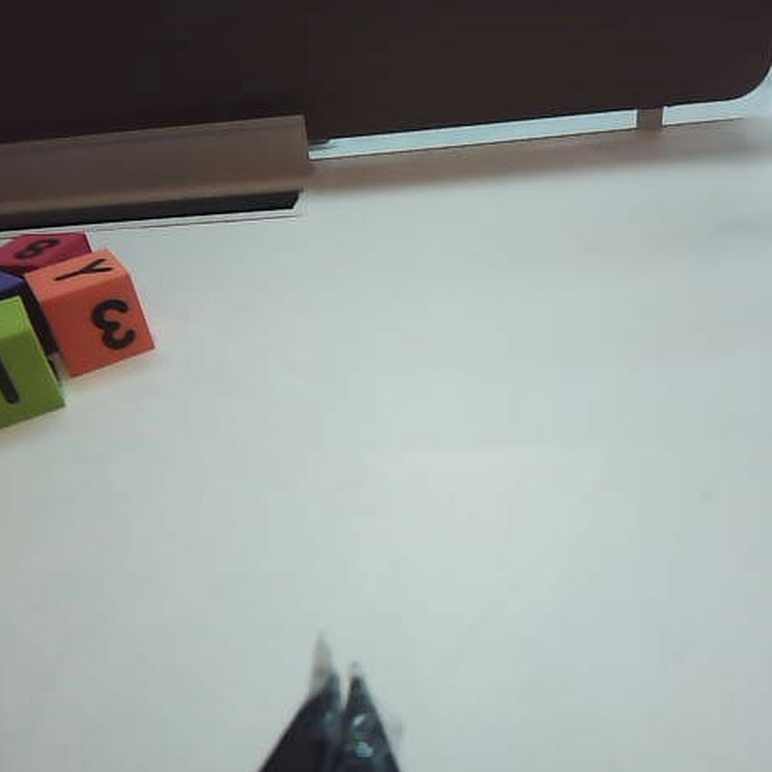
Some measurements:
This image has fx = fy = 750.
### Is the orange block near (x=87, y=294) still farther away than 80 centimetres along the line the tool tip is pointing?
[a] Yes [b] No
b

### Please report the left/right offset of the orange block near (x=87, y=294) from the gripper.
[a] left: 17.9 centimetres [b] right: 17.9 centimetres
a

